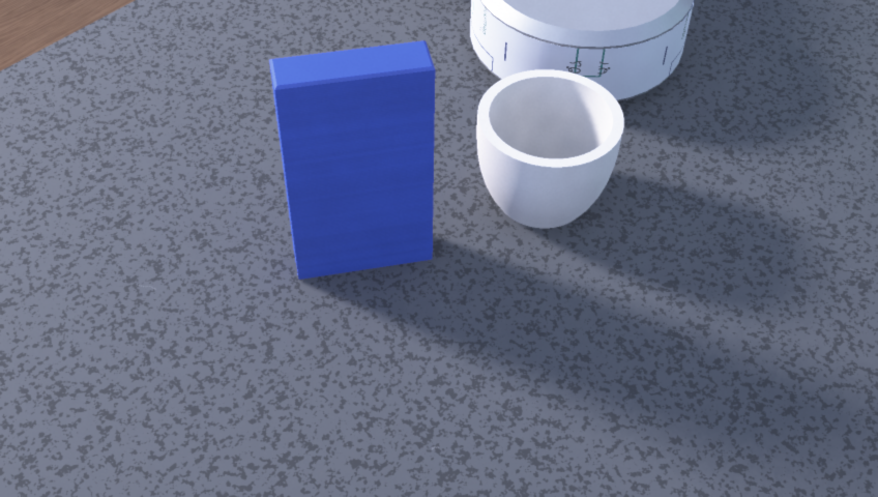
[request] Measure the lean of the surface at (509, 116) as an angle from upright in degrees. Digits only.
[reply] 6
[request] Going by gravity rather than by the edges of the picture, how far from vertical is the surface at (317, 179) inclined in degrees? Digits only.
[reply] 0
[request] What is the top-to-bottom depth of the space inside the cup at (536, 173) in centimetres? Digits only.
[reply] 3
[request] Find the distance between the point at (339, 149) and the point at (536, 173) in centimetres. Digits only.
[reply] 7
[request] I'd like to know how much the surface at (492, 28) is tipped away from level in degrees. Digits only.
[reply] 90
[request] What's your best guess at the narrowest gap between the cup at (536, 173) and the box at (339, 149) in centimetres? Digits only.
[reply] 2
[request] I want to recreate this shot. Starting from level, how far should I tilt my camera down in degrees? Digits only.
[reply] 48
